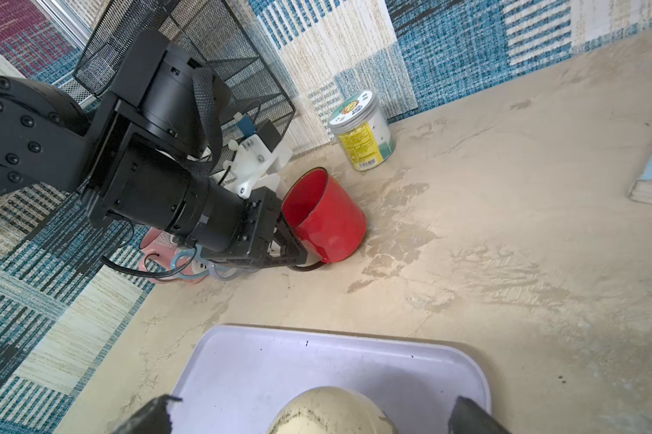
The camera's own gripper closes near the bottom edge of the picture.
**Must the end effector translate rightward to align with the red mug @ column 328, row 223? Yes or no?**
yes

**if the hand moves 10 centimetres straight ahead, does it still fall short of the red mug @ column 328, row 223
Yes or no?**
yes

